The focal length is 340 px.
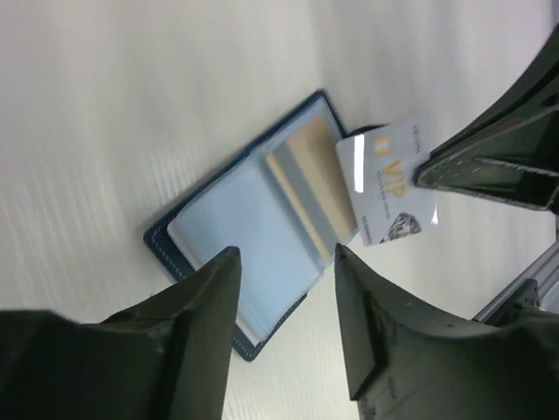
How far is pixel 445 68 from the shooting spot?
1.105ft

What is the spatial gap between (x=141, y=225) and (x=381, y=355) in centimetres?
13.3

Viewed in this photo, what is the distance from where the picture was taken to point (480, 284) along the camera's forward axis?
413mm

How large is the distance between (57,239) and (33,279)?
0.018 m

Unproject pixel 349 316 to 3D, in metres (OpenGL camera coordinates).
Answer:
(0.021, -0.034, -0.110)

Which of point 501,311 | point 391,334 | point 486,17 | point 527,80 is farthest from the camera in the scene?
point 501,311

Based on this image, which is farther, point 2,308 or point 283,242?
point 283,242

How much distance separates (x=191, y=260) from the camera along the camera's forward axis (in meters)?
0.175

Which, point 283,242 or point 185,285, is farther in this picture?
point 283,242

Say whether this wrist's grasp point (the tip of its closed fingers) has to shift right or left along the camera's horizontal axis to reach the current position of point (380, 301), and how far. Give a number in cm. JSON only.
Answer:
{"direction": "right", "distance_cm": 2.3}

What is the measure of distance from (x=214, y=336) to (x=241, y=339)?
0.349ft

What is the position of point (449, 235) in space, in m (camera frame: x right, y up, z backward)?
(0.174, -0.027, -0.358)

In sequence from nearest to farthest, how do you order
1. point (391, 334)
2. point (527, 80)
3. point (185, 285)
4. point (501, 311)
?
point (391, 334) → point (185, 285) → point (527, 80) → point (501, 311)

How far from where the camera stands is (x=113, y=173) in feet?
0.518

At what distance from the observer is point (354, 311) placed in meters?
0.104

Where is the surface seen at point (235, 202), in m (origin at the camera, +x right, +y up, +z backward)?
(-0.027, 0.004, -0.188)

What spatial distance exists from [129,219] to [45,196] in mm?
35

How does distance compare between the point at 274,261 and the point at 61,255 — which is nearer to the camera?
the point at 61,255

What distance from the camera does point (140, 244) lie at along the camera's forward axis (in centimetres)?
16.7

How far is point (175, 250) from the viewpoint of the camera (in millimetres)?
172

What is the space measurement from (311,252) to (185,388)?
156 mm

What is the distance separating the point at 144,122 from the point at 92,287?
0.267 ft

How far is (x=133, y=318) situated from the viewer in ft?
0.234

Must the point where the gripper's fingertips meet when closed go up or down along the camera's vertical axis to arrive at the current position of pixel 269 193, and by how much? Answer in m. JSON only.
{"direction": "up", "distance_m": 0.029}

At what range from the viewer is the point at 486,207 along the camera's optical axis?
1.357 ft

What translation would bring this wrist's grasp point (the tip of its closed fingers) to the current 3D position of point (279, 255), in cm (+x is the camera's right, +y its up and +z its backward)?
(-0.4, -0.8, -5.9)

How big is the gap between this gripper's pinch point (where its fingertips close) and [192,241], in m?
0.054
